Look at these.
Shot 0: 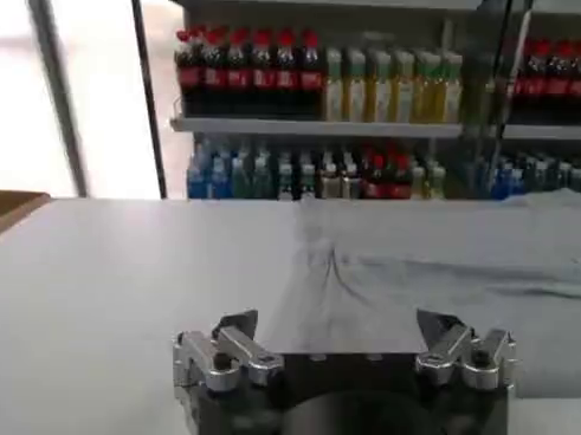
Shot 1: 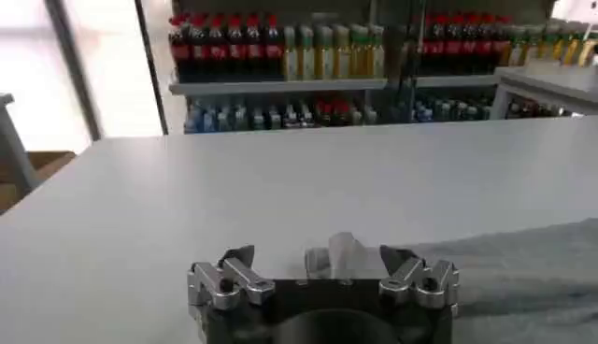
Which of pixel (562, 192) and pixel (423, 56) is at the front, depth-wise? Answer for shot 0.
pixel (562, 192)
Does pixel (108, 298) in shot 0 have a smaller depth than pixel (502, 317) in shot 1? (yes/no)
no
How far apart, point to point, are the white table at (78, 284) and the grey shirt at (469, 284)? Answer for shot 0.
0.332 m
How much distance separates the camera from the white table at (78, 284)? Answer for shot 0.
0.334 m
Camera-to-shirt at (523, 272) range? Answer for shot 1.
0.262 m
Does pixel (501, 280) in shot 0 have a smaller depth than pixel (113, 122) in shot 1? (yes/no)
yes
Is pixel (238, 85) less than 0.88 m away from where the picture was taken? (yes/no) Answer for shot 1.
no
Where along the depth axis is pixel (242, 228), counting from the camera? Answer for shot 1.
0.316 m
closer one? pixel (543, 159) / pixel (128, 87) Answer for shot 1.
pixel (543, 159)
